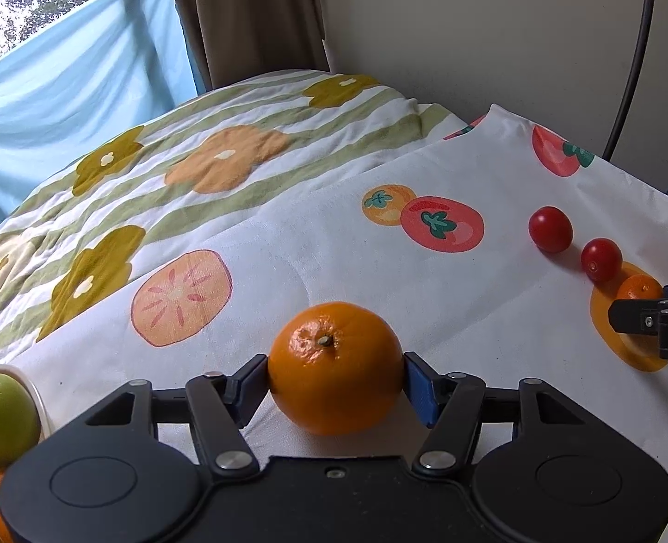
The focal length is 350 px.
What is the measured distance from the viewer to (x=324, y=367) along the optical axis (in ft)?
0.394

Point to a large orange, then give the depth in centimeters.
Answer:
(335, 369), 11.9 centimeters

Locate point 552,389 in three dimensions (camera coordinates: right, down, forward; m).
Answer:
(0.065, 0.035, 0.084)

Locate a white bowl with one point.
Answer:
(32,388)

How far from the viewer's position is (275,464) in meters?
0.060

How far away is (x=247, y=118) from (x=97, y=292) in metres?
0.564

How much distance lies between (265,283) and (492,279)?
143 millimetres

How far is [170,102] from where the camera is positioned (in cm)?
119.2

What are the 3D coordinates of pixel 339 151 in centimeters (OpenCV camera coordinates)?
(1.0, -23.5, 64.6)

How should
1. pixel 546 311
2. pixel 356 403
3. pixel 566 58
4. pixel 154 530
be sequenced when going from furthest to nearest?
pixel 566 58 > pixel 546 311 > pixel 356 403 > pixel 154 530

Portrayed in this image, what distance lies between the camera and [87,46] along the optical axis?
0.834 meters

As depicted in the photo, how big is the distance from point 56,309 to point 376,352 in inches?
25.31

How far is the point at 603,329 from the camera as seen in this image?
160mm

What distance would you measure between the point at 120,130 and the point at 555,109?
147.1 cm

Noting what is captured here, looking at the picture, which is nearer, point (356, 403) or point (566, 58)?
point (356, 403)

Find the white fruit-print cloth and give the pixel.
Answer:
(296, 258)

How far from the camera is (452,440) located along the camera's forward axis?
6.6cm

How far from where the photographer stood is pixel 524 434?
0.064m

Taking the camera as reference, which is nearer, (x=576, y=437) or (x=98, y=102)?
(x=576, y=437)

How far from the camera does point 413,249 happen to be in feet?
0.727
